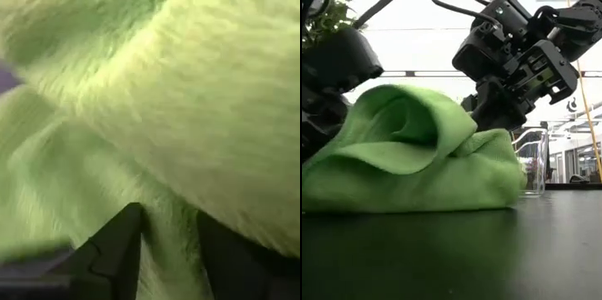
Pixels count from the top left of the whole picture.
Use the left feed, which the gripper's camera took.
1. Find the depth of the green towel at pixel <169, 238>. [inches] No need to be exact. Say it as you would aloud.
Four inches
